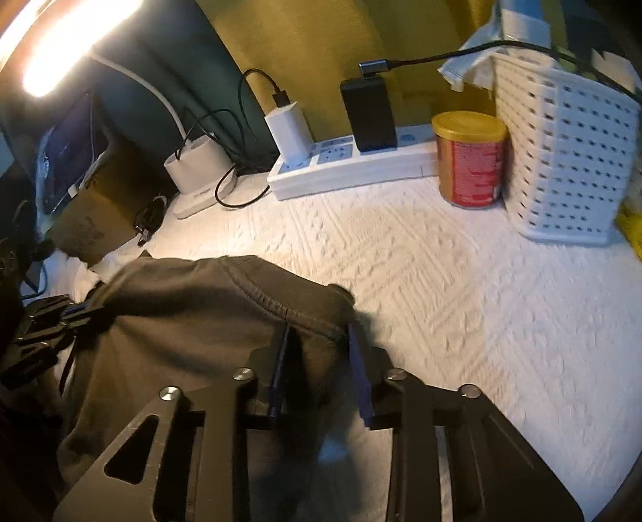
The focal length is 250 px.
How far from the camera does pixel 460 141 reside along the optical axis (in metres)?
0.13

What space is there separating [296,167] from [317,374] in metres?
0.19

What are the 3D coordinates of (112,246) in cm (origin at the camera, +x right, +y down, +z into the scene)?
(-37.0, -2.6, 32.7)

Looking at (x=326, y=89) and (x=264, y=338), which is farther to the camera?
(x=326, y=89)

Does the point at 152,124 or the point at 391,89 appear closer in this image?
the point at 391,89

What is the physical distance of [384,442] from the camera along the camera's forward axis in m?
0.09

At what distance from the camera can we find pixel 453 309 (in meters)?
0.12

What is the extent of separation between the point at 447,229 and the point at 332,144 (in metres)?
0.15

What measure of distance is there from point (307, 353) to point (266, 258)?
104 millimetres

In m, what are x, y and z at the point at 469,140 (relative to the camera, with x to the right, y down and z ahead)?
(0.095, -0.076, 0.124)

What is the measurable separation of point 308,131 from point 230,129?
0.12 meters

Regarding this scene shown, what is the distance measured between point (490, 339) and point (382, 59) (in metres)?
0.21

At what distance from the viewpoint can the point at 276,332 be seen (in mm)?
104

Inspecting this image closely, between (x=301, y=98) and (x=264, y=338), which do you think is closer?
(x=264, y=338)

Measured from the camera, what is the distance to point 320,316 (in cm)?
11.2

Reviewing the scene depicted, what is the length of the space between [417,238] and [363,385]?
0.12m

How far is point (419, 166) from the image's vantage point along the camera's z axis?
0.632 ft

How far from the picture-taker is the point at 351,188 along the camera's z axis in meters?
0.22

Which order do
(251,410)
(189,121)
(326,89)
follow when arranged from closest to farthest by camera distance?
1. (251,410)
2. (326,89)
3. (189,121)

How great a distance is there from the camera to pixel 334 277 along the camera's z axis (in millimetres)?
162

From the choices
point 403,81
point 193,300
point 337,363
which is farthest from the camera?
point 403,81

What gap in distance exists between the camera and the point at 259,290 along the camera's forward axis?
0.401 feet

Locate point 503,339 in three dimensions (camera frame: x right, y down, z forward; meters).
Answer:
(0.093, 0.040, 0.097)
